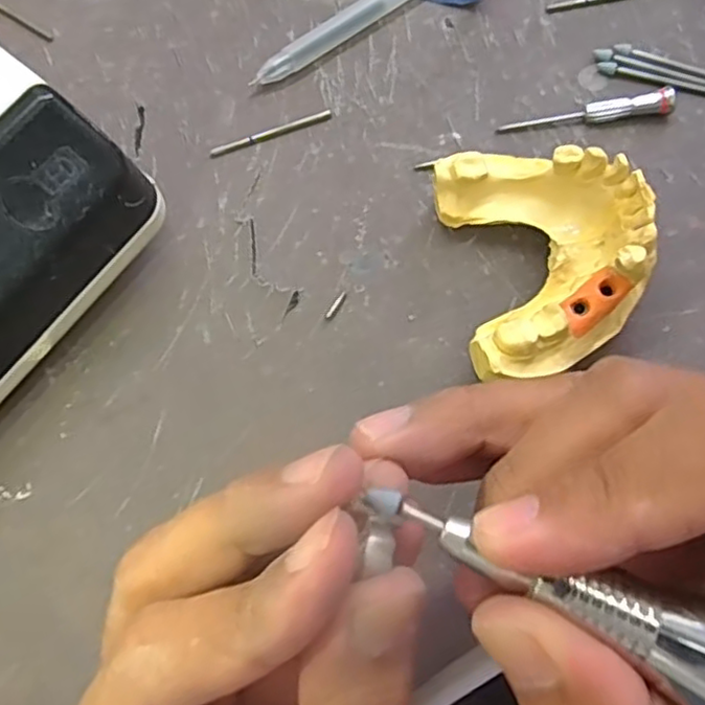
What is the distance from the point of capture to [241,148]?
0.762ft

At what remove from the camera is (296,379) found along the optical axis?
0.216 metres

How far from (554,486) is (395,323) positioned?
106mm

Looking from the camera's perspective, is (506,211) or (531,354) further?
(506,211)

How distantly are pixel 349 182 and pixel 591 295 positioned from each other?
87 millimetres

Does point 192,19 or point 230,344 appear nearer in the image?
point 230,344

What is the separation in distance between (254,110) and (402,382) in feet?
0.358

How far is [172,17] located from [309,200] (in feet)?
0.302

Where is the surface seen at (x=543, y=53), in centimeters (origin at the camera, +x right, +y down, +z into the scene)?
(6.9, -10.7, 23.5)

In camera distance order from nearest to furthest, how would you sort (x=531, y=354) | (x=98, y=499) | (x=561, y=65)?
(x=531, y=354) → (x=98, y=499) → (x=561, y=65)

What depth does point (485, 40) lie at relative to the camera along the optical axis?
23.7 cm

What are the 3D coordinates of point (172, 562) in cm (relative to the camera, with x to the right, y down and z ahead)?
(-3.4, 3.8, 13.5)

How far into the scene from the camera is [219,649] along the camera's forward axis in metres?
0.119

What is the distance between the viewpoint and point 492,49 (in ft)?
0.777

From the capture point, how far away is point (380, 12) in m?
0.239

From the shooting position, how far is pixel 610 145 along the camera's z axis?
0.227 meters

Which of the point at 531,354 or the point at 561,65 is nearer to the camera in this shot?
the point at 531,354

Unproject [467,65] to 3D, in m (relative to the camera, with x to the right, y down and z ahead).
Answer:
(0.041, -0.103, 0.236)

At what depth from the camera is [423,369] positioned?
0.707 ft

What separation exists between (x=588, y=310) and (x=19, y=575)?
0.588 ft

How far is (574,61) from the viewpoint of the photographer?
0.769 feet

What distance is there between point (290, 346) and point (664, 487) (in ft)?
0.428

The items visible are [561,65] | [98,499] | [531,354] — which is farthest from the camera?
[561,65]
